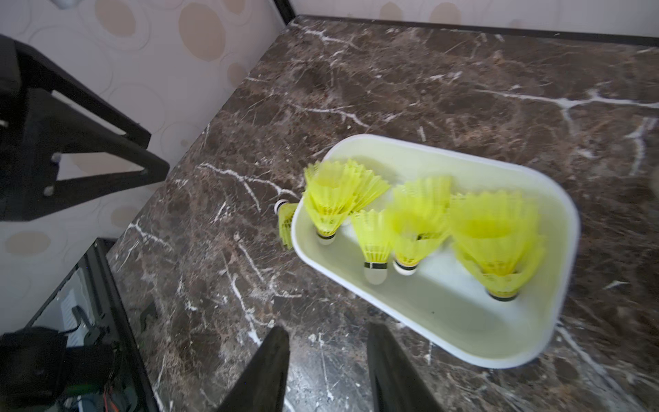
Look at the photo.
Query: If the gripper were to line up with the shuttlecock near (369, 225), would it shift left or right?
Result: Pretty sure it's right.
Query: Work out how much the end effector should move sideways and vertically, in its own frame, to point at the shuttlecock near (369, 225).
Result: Go 0.043 m right and 0.045 m down.
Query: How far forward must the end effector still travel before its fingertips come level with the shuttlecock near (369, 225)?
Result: Approx. 0.156 m.
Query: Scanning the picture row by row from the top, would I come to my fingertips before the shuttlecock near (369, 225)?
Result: No.
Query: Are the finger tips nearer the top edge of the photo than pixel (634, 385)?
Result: Yes.
